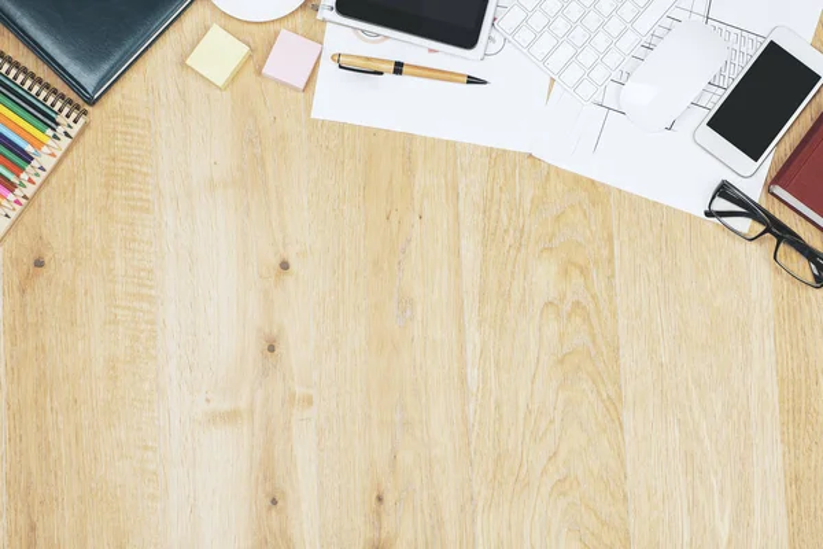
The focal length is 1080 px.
Prompt: The smartphone screen @ (764, 100) — real length in centimetres?
Response: Roughly 9.7 cm at its longest.

Prompt: How long is the gold and black pen @ (399, 69) in actual size in centimetres?
Response: I make the gold and black pen @ (399, 69) about 14.2 cm.

Prompt: Estimate the physical length of the white mouse @ (674, 76) from the picture. Answer in centimetres.
Response: My estimate is 11.0 cm.

Prompt: I'm about to grab the smartphone screen @ (764, 100). How wide is it in centimetres?
Response: Around 5.8 cm across.

Prompt: Set the gripper width for the yellow sticky note @ (218, 56): how wide is it in centimetres?
Response: The yellow sticky note @ (218, 56): about 4.4 cm.

Prompt: Give me the width of the white mouse @ (674, 76), please. Answer in centimetres.
Response: Best guess: 5.7 cm.

Prompt: Need depth of the gold and black pen @ (399, 69) from the camera. Answer in centimetres.
Response: Close to 97.8 cm.

